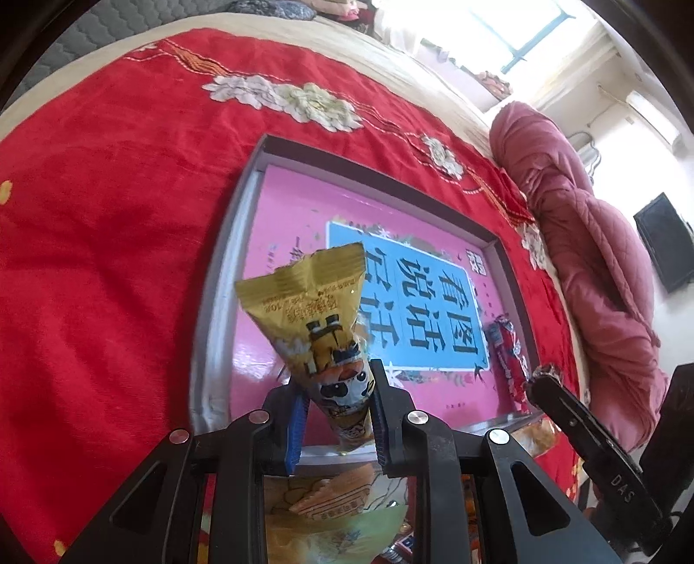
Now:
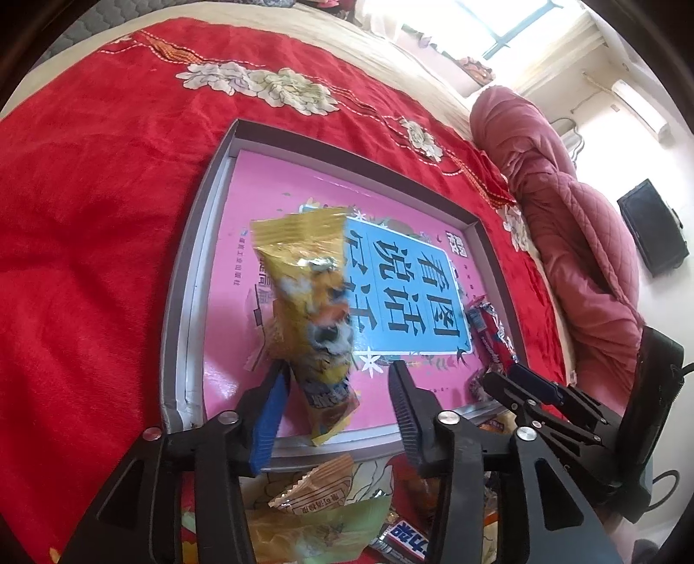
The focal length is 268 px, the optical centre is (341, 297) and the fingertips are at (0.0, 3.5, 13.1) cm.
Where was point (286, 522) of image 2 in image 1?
[304, 527]
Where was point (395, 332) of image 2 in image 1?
[416, 348]
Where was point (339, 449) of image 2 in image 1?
[362, 459]
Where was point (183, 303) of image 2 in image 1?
[212, 313]
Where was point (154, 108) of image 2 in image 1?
[182, 118]
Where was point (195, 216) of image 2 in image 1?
[226, 229]
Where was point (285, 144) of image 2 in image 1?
[312, 161]
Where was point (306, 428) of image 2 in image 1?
[330, 437]
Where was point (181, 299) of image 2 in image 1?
[211, 309]
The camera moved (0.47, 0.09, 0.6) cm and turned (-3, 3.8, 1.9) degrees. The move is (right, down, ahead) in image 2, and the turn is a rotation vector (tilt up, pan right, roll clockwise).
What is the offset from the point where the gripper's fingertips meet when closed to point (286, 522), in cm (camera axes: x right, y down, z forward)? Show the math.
Match in image 1: (304, 527)
Lens distortion: too large to triangulate
Depth by eye ≈ 8.2 cm
Right of the camera ≈ -2.4 cm
Down from the camera ≈ 9.5 cm
From the fingertips = (right, down, depth) − fingertips = (-2.4, 9.5, 8.2) − (0.0, 3.5, 13.1) = (-2.4, 6.0, -4.9) cm
Between the fingers? no
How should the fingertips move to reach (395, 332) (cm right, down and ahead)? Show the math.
Match in image 1: (416, 348)
Lens distortion: small
With the camera's turn undone = (416, 348) rotated by (3, -3.8, -1.9) degrees = (398, 331)
Disparity in x = 398 − 395 = 3 px, too small to triangulate
Depth by eye ≈ 19.1 cm
Right of the camera = (x − centre x) × depth / focal length = (395 − 341) × 19.1 / 268 = 3.8 cm
Down from the camera = (y − centre y) × depth / focal length = (332 − 297) × 19.1 / 268 = 2.5 cm
From the fingertips = (right, down, depth) − fingertips = (3.8, 2.5, 19.1) − (0.0, 3.5, 13.1) = (3.8, -1.0, 6.0) cm
Between the fingers? no
